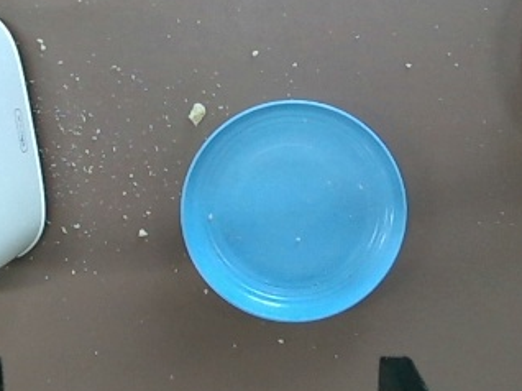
Prompt: Give me the width of the blue plate, please.
Response: 198 mm

Prompt: Estimate the distance from the camera to the blue plate.
Response: 575 mm

